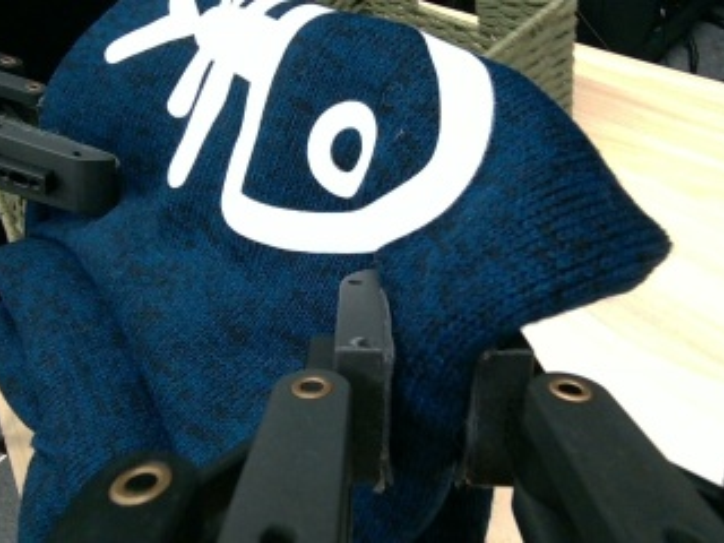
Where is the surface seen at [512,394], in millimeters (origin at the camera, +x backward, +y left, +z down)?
(-77, -24, 19)

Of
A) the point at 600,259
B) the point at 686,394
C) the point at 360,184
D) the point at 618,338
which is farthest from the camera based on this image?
the point at 618,338

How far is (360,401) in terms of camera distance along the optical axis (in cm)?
7.4

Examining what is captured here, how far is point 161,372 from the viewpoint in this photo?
124 millimetres

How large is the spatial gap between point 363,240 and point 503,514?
0.23m

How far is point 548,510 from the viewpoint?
65mm

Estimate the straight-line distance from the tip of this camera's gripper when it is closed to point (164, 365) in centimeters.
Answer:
6.2

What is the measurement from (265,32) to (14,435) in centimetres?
40.7

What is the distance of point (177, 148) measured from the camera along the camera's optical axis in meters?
0.16

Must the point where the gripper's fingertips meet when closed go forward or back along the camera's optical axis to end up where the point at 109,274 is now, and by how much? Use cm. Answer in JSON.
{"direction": "forward", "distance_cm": 4.7}

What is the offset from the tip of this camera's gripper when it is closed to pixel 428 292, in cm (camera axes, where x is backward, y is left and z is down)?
(3.1, -0.2, -0.3)

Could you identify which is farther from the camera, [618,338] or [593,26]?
[593,26]

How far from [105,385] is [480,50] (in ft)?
1.30

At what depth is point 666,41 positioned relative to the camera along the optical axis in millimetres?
1279

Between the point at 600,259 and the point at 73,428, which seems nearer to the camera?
the point at 600,259

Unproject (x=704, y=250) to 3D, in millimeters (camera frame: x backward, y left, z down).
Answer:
(-314, -220, -14)

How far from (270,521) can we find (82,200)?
6.24 inches

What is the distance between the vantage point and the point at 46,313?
14.7cm

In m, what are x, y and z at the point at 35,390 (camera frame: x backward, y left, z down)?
(-0.134, 0.090, 0.033)

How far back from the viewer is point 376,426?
7.4 centimetres

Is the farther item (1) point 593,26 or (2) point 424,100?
(1) point 593,26

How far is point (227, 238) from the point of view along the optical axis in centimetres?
12.9

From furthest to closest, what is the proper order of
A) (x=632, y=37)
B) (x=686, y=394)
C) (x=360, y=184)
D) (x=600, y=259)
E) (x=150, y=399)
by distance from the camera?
(x=632, y=37) > (x=686, y=394) > (x=150, y=399) > (x=360, y=184) > (x=600, y=259)

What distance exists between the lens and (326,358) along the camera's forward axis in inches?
3.13

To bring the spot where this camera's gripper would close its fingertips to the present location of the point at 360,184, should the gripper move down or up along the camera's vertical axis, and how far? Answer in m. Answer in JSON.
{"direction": "up", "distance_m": 0.024}

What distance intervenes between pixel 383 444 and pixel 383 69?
0.07m

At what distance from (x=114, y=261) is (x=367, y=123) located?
0.11 meters
